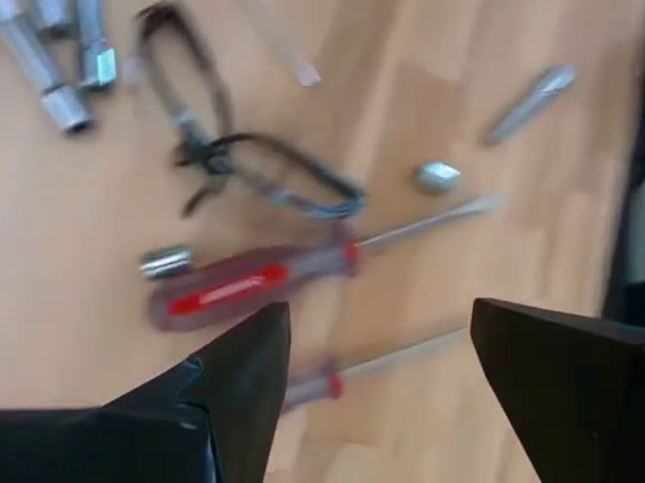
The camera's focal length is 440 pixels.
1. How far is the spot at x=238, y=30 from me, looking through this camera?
I'd say 24.3 cm.
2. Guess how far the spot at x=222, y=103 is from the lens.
That's 23.8 cm.
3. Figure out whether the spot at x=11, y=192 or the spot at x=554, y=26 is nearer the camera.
Closer: the spot at x=11, y=192
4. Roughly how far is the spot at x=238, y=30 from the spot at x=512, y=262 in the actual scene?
It comes to 21.9 cm.
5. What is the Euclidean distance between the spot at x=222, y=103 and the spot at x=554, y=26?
The distance is about 23.9 cm.
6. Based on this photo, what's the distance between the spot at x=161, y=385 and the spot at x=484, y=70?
Approximately 28.7 cm.
